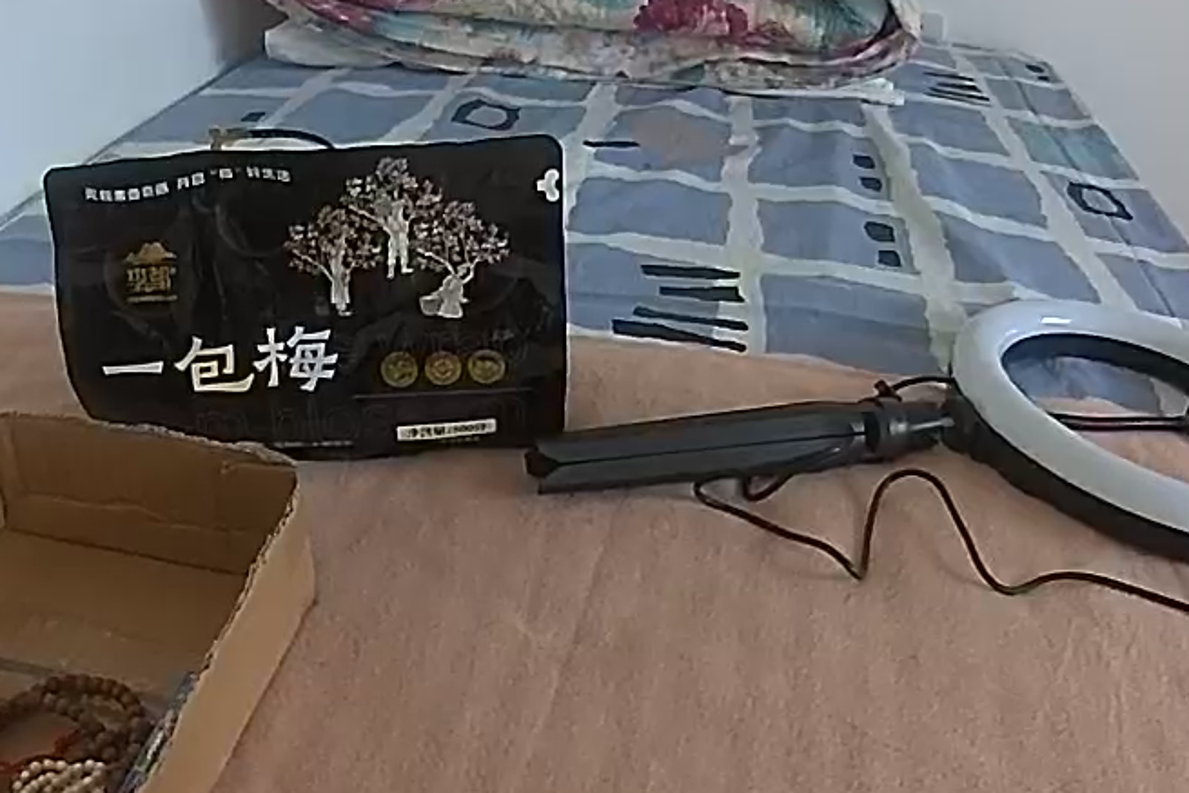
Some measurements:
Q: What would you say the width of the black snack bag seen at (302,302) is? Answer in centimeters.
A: 14.5
